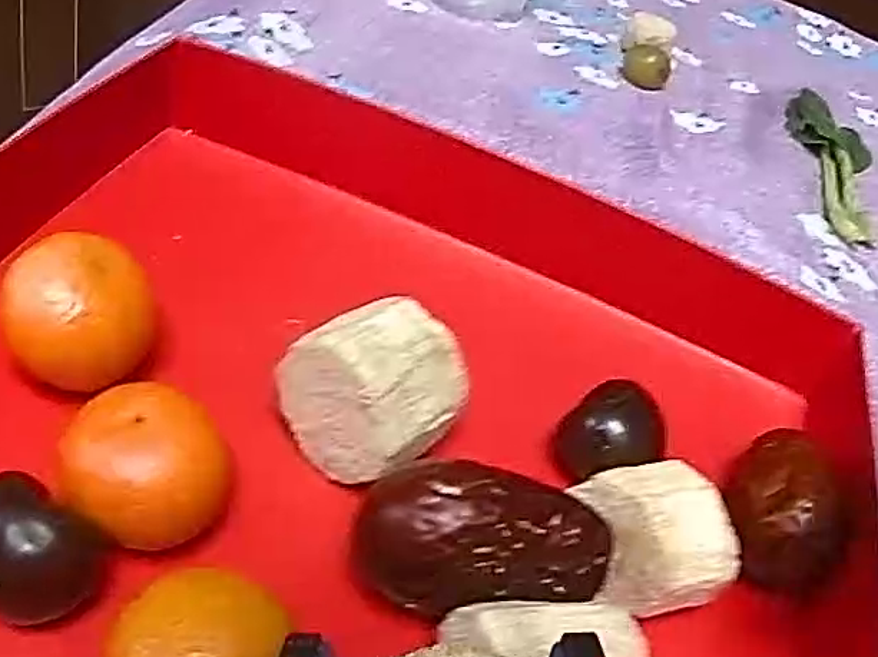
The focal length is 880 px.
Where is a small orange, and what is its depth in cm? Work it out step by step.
Pixel: (139, 455)
Edges: (76, 414), (219, 516)
Apparent span = sqrt((219 - 76)^2 + (516 - 414)^2) = 176 px
Physical span ≈ 3.4 cm
Depth = focal length * physical span / apparent span = 880 * 3.4 / 176 = 17.0 cm
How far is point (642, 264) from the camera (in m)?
0.255
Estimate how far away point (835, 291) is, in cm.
32.3
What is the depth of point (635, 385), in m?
0.211
